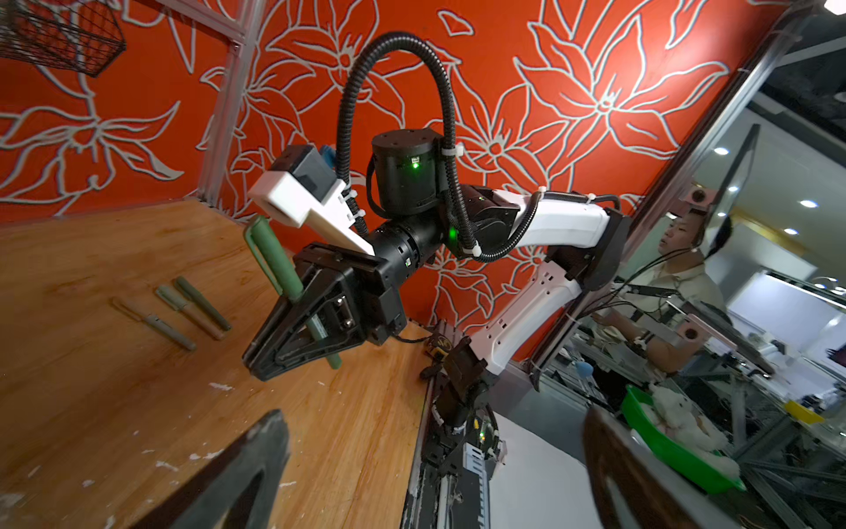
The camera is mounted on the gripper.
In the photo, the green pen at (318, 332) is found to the left of the gripper.
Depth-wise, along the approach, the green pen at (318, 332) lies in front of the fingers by 11.2 cm.
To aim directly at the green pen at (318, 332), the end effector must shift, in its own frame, down.
